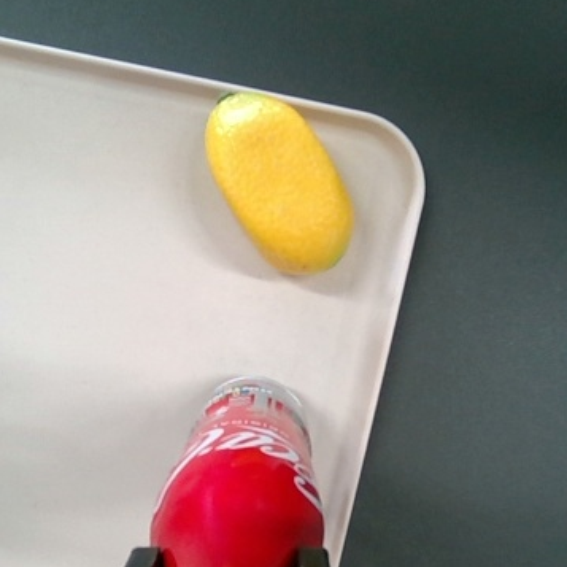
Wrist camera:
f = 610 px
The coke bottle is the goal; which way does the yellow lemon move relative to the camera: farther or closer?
Closer

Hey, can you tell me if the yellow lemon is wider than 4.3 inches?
No

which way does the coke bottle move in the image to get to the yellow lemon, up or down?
Up

